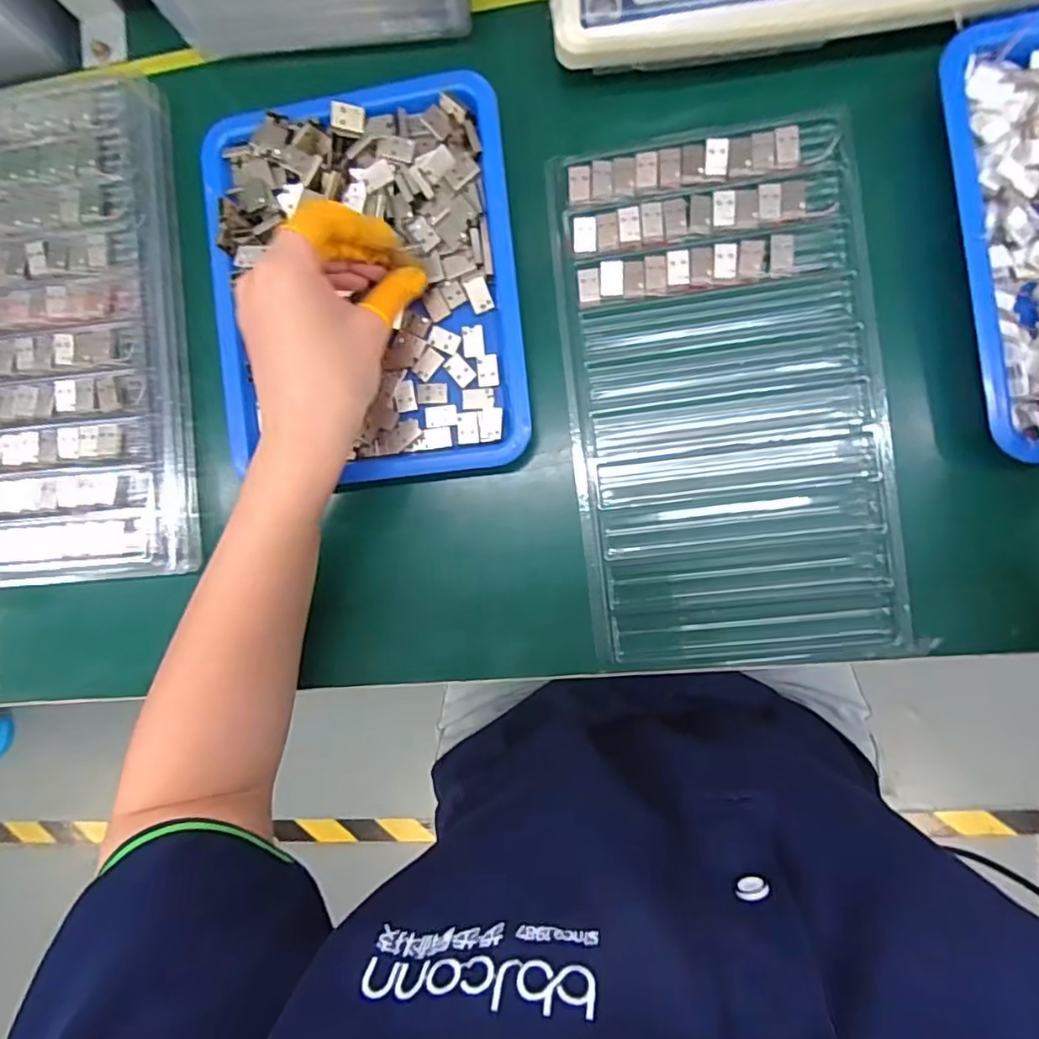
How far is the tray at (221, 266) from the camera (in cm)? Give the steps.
Edges: (343, 93), (384, 482)
Physical size ≈ 22.1 cm
Apparent size = √((384 − 343)² + (482 − 93)²) = 391 px
Focal length ≈ 600 px
Depth = focal length × physical size ÷ apparent size = 600 × 22.1 ÷ 391 = 33.9 cm
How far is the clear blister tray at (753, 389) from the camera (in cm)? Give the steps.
Edges: (691, 132), (760, 664)
Physical size ≈ 29.6 cm
Apparent size = √((760 − 691)² + (664 − 132)²) = 536 px
Depth = focal length × physical size ÷ apparent size = 600 × 29.6 ÷ 536 = 33.1 cm
